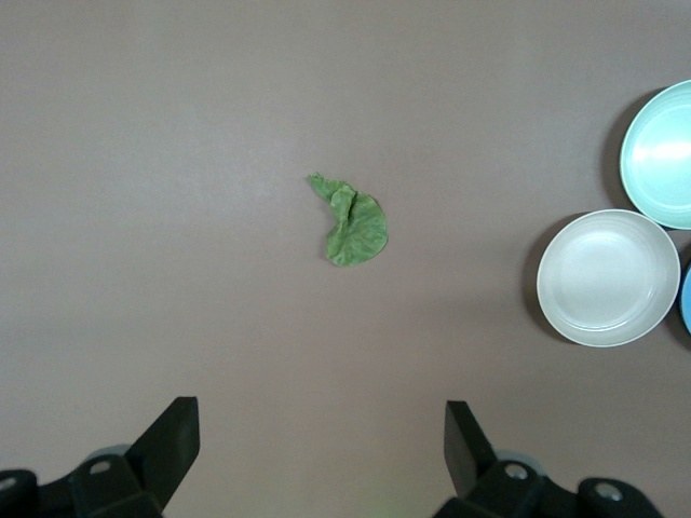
### How far is point (175, 300) away from point (607, 174)?
A) 109.1 cm B) 66.1 cm
B

### Find the real distance, not the image one, between point (513, 31) and point (130, 373).
A) 16.4 cm B) 7.6 cm C) 76.2 cm D) 35.3 cm
C

### is point (130, 373) nearer to camera compared to point (513, 31)
A) Yes B) No
B

### Work out how far point (161, 198) is from the camera's viewpoint.
A) 38.9 cm B) 61.9 cm
B

### depth of point (607, 174)
A) 107.0 cm B) 194.4 cm C) 58.9 cm D) 353.3 cm
C

